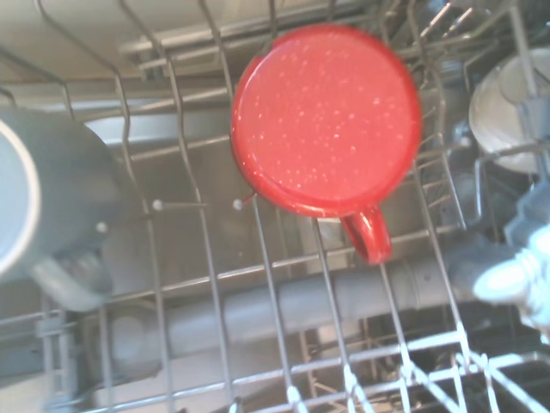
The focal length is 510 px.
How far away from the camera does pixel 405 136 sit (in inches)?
8.60

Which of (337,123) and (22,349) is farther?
(22,349)

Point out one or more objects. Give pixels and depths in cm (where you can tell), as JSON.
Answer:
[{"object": "red mug", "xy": [326, 112], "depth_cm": 21.9}, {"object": "grey mug", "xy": [44, 206]}]

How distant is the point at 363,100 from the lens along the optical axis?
0.717 feet

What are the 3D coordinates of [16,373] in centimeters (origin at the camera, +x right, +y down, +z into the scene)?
(-16.3, 10.1, 31.8)

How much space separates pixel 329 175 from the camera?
219 mm

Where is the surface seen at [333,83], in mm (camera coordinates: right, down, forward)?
(22, -53, 219)

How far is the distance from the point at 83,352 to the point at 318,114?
0.198 meters

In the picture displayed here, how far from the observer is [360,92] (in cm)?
21.9

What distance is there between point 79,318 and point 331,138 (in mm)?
188

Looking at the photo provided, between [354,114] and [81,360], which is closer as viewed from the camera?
[354,114]

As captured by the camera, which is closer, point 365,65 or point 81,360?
point 365,65

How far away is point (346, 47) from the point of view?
0.218 m

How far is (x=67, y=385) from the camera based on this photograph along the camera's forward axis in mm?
290

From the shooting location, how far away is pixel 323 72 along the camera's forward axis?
219mm

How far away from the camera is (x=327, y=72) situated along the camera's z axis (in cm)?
21.9

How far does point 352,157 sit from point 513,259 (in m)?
0.097
